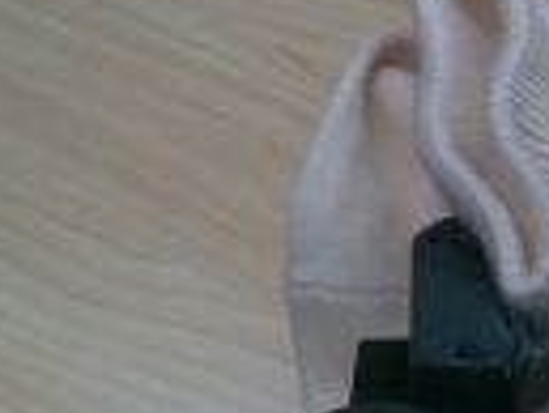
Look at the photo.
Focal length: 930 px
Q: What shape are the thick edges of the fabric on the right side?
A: Wavy and curving
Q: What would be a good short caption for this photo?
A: Pale fabric beside a black gripper
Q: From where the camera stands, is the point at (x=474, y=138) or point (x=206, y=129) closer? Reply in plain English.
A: It's the point at (x=474, y=138).
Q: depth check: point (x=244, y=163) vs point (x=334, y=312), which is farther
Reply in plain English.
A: That would be point (x=244, y=163).
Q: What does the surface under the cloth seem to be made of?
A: Light wood or wood-look laminate
